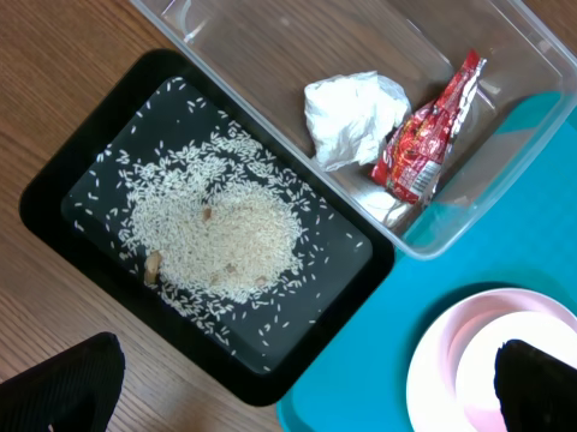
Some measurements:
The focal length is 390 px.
The left/right displacement of the black tray near (332, 295) relative to the tool tip is 0.7 inches to the right.
The red wrapper near (408, 168) is located 10.1 inches from the end effector's fingertips.
In the gripper's forward direction, the gap from the tips to the black tray near (332, 295) measures 8.9 inches.
